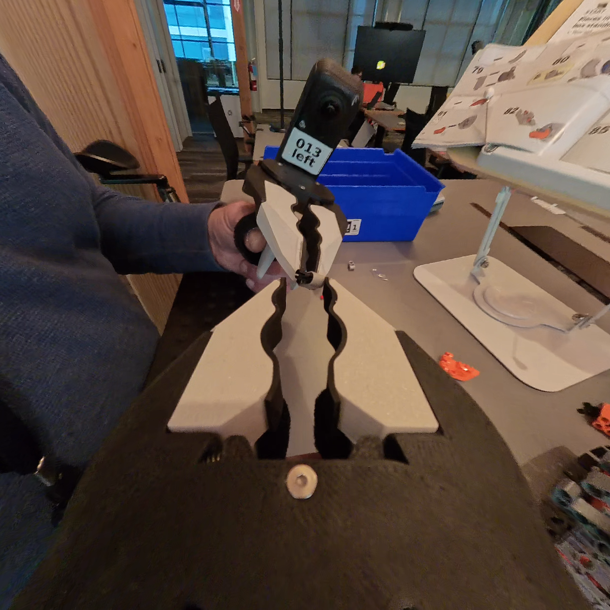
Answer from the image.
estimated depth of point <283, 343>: 29.7 cm
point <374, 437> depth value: 6.1 cm
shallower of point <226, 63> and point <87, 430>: point <87, 430>
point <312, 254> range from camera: 15.7 cm
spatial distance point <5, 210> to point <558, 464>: 44.4 cm
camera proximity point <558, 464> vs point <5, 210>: point <5, 210>
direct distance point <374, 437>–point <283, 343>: 24.1 cm
